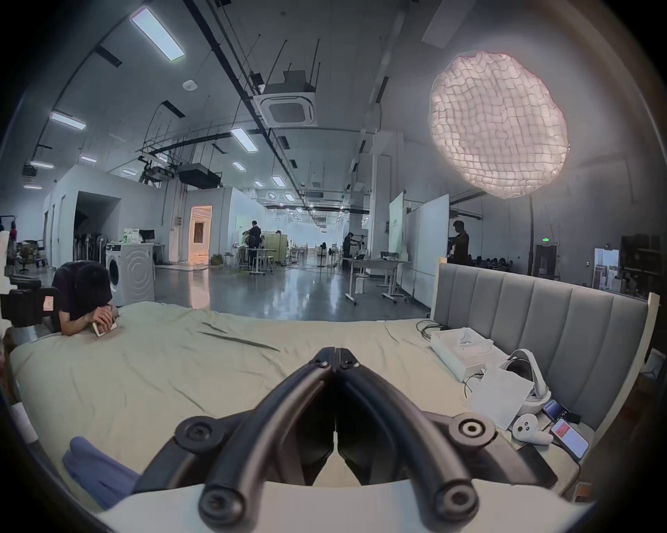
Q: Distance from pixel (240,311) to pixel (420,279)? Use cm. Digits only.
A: 298
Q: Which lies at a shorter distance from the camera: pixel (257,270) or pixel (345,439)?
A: pixel (345,439)
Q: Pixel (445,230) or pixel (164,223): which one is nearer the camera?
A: pixel (445,230)
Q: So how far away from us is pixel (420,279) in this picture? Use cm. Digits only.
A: 331
